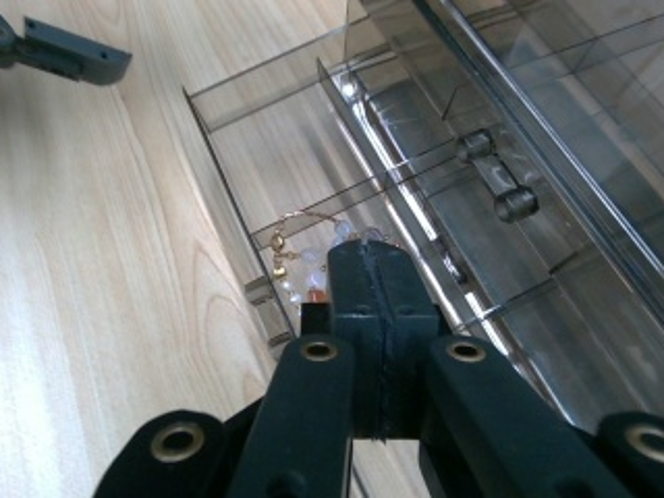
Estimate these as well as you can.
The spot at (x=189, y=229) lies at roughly 0.238 metres from the camera.
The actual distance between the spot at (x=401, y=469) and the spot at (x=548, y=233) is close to 0.118 metres.
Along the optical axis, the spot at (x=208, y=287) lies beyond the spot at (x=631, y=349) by 0.094 metres.
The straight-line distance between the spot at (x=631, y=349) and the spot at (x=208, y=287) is 0.177 metres.
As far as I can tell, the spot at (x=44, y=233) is 0.235 metres from the camera.
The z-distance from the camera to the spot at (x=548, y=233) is 0.146 metres.
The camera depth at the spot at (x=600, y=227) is 0.126 metres.
